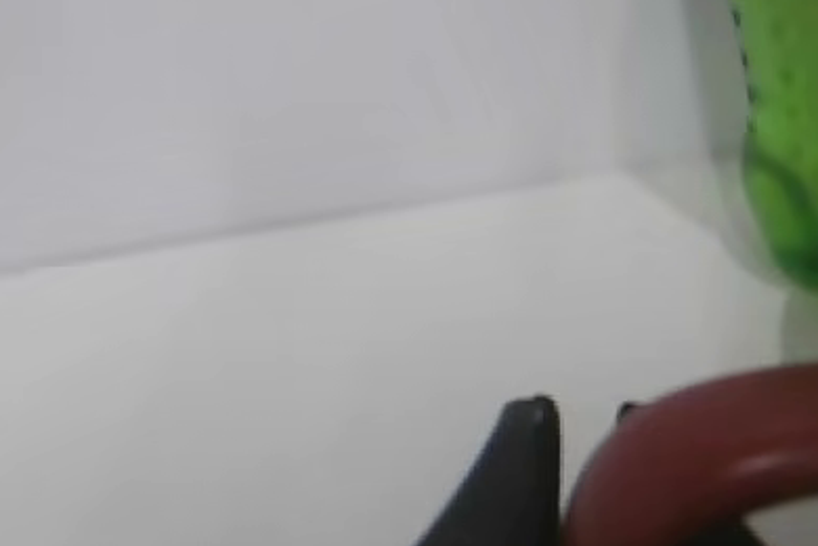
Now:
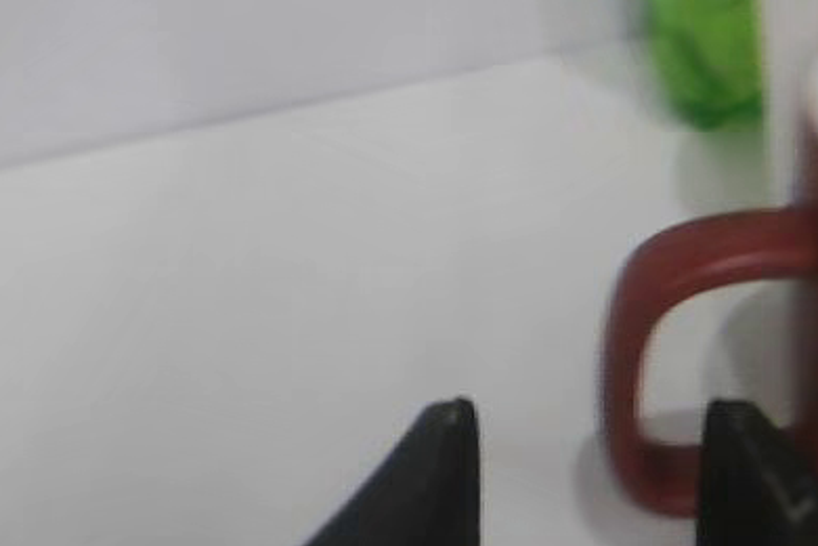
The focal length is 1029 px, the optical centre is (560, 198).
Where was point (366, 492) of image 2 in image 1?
on the gripper
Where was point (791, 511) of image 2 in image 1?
on the gripper
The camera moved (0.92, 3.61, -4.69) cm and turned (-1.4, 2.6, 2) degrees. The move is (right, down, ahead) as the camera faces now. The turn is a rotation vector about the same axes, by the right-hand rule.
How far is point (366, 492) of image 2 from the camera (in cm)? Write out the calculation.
Same point in image 1: it moves with the camera, so can't triangulate
Depth by eye ≈ 9.4 cm
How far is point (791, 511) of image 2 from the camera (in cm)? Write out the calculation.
Same point in image 1: it moves with the camera, so can't triangulate
Depth by eye ≈ 9.0 cm
